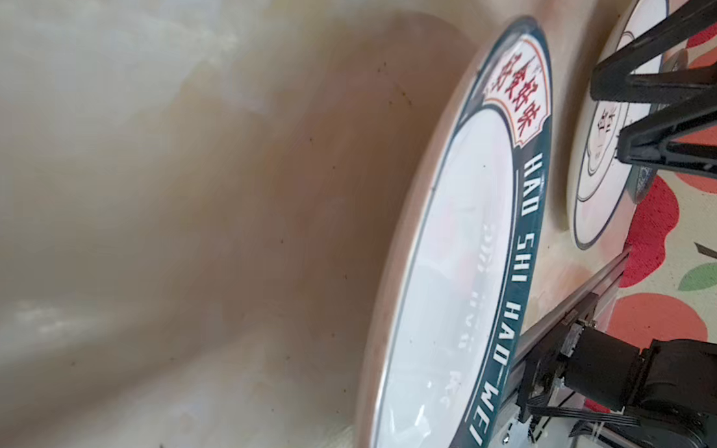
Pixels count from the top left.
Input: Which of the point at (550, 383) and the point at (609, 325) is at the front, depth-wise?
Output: the point at (550, 383)
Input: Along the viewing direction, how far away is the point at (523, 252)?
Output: approx. 22.3 cm
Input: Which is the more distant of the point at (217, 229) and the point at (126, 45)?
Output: the point at (217, 229)
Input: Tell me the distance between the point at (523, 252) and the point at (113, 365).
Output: approx. 18.9 cm
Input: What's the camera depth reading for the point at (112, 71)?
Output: approx. 7.8 cm
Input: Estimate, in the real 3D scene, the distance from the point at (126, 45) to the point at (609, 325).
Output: approx. 80.9 cm
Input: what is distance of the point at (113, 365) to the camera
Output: approx. 9.5 cm
